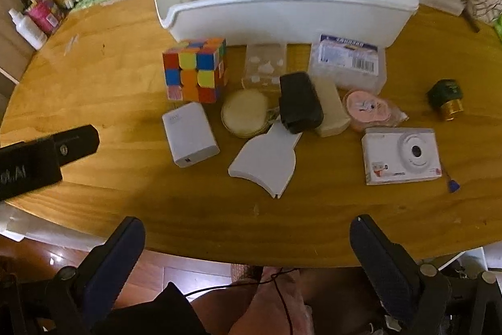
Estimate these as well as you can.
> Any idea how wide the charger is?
2 inches
